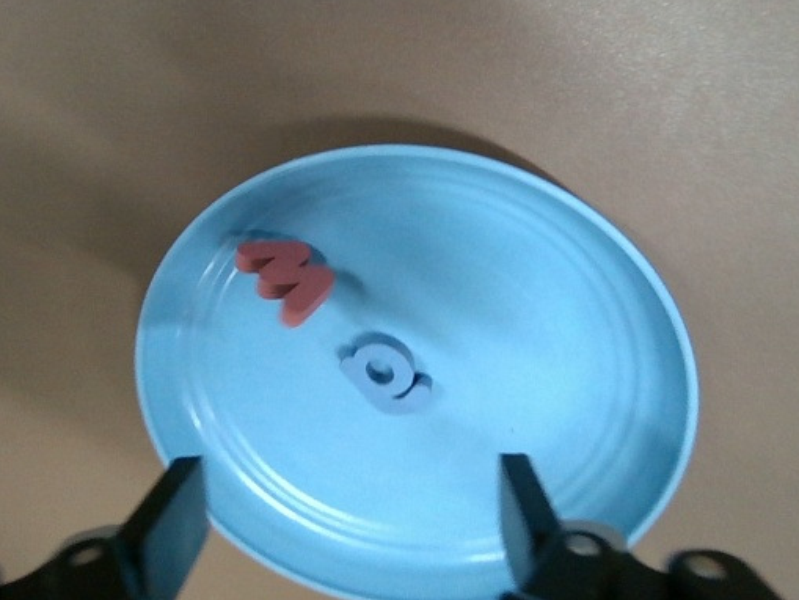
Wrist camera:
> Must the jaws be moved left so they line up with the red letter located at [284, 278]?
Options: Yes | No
Yes
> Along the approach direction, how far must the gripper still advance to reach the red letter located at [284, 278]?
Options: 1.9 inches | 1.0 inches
1.9 inches
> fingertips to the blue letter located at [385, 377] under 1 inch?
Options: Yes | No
No
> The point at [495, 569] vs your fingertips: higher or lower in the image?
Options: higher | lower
lower
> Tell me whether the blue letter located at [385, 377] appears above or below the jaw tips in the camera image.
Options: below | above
above
